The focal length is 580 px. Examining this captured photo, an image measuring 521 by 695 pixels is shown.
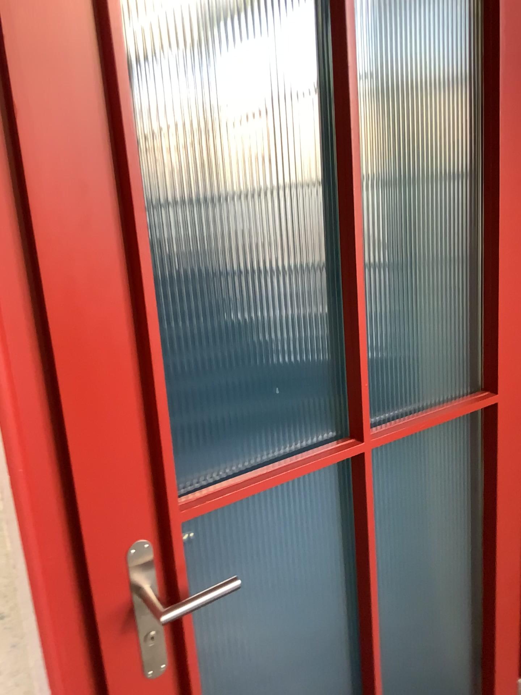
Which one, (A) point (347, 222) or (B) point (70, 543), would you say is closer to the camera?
(B) point (70, 543)

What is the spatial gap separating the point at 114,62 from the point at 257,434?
2.45 m

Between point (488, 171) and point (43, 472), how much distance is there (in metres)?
1.01

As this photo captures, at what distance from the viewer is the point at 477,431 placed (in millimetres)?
1309

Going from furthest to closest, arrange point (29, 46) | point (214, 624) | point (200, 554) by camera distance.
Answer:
point (214, 624) → point (200, 554) → point (29, 46)

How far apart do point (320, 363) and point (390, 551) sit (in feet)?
5.11

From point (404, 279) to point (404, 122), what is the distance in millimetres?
410

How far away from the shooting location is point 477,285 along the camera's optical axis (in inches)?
48.3

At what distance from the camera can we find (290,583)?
1062 millimetres

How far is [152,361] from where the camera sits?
2.60 feet

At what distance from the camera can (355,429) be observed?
1.06 meters

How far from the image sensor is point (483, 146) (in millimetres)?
1175

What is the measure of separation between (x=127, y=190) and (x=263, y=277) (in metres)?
2.80

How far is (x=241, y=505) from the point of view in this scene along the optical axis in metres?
0.96

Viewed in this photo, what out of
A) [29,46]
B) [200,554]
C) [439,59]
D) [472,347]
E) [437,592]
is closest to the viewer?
[29,46]

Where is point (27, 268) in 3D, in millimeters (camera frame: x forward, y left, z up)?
(733, 298, 97)

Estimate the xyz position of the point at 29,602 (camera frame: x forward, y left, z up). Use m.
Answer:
(0.72, 0.29, -0.32)

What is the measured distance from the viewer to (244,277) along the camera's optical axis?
11.6 feet

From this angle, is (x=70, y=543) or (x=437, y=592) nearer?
(x=70, y=543)

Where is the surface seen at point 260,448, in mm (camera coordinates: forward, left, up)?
(2990, 5, -530)

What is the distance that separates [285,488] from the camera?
3.33ft

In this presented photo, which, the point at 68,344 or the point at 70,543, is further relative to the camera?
the point at 70,543

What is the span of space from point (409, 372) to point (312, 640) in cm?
74
